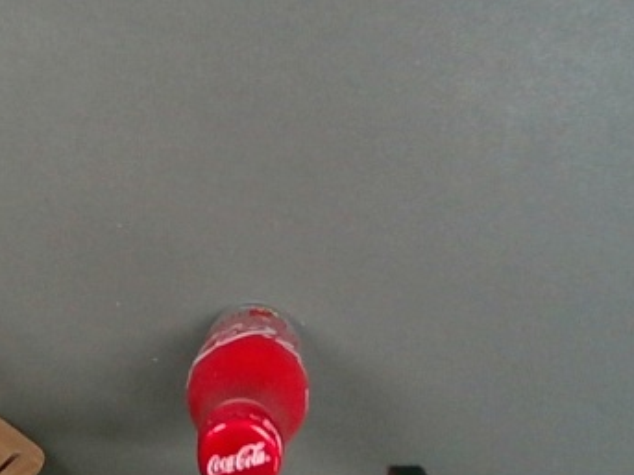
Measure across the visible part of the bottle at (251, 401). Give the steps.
Physical span ≈ 4.9 cm
Endpoints: (187, 401), (307, 401)
Apparent span = 307 - 187 = 120 px
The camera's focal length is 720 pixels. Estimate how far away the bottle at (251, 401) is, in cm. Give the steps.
Distance = focal length × physical span / apparent span = 720 × 4.9 / 120 = 29.4 cm
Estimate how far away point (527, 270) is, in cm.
40.1
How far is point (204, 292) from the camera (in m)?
0.412
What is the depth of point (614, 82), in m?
0.394
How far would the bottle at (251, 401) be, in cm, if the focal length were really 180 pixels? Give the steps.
Distance = focal length × physical span / apparent span = 180 × 4.9 / 120 = 7.4 cm
